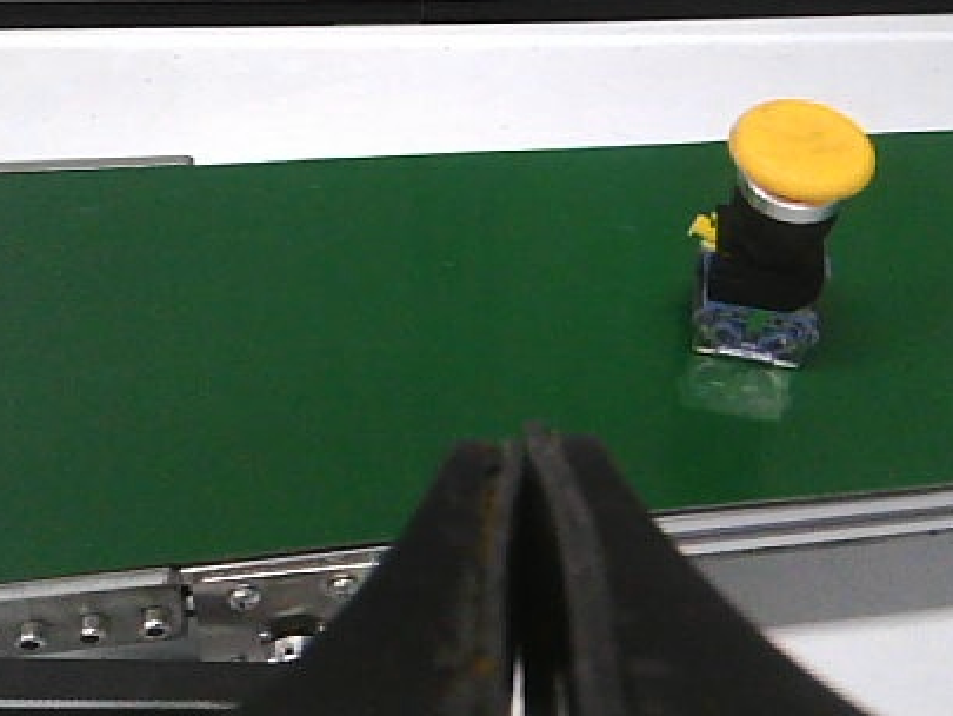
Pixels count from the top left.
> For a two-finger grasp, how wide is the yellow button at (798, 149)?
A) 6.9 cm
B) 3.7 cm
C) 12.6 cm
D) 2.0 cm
B)
